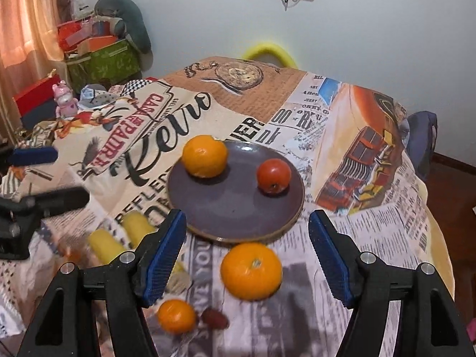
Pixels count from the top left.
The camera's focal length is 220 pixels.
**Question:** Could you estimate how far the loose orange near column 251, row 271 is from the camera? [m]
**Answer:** 0.192

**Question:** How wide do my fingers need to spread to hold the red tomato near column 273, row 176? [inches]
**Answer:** 1.9

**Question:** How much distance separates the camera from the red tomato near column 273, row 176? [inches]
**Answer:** 11.6

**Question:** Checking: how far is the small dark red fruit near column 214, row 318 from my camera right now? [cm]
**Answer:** 17.2

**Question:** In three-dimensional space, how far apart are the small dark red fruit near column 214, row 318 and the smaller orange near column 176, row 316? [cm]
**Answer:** 3.7

